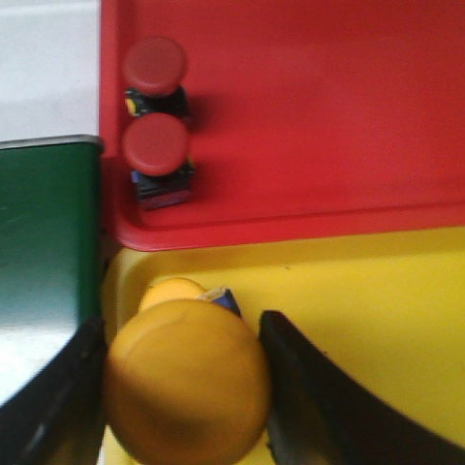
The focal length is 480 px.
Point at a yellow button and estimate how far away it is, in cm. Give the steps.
Position in the image: (185, 392)
Edge pixels: (104, 382), (269, 382)
Span in the image = 269 - 104 = 165 px
Real span: about 3.4 cm
Distance from the camera = focal length * real span / span in the image = 480 * 3.4 / 165 = 9.9 cm
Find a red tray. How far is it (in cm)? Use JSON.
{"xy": [338, 108], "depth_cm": 35.3}
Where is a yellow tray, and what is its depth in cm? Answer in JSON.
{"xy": [377, 301], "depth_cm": 31.3}
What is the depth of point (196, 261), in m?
0.310
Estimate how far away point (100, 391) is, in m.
0.098
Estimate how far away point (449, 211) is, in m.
0.297
